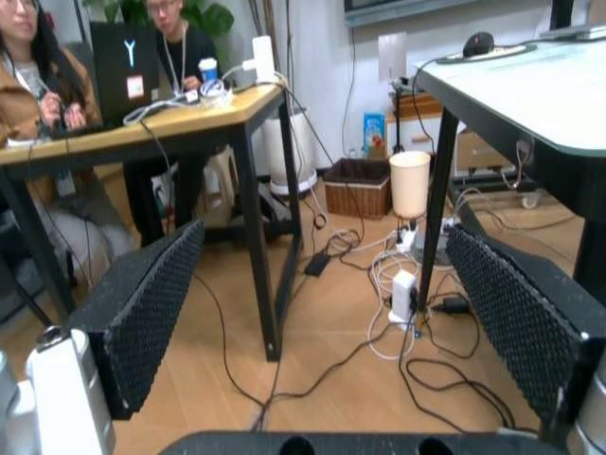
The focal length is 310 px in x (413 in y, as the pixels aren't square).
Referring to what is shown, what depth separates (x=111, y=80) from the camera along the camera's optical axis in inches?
41.84

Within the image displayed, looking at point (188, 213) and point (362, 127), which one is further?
point (362, 127)

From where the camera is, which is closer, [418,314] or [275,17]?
[418,314]

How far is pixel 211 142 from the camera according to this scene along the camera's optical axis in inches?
38.45

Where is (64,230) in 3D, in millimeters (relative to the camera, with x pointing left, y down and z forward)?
(993, -2, 1270)

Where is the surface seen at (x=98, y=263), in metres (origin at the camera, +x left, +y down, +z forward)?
(0.899, 0.108, 1.340)

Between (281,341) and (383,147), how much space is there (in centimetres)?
158.5

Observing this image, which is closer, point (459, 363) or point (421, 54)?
point (459, 363)

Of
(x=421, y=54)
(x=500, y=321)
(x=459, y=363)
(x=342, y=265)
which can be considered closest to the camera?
(x=500, y=321)

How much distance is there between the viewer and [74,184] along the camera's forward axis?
4.551ft

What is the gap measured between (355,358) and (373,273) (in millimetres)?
478

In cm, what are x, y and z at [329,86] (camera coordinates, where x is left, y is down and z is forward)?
(-23.2, -92.2, 260.7)

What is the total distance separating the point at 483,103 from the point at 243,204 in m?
0.76

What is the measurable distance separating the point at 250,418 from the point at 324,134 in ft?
6.73

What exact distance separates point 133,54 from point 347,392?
1.24 m

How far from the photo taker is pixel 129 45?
113.5 centimetres

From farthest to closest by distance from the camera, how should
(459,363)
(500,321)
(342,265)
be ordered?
(342,265), (459,363), (500,321)

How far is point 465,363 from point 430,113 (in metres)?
1.53

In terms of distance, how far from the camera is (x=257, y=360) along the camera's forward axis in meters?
1.26

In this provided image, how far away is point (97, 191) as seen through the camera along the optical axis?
1.44m

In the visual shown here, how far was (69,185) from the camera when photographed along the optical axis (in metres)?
1.37

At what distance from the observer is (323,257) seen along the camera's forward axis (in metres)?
1.76

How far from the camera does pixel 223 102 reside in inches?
41.69
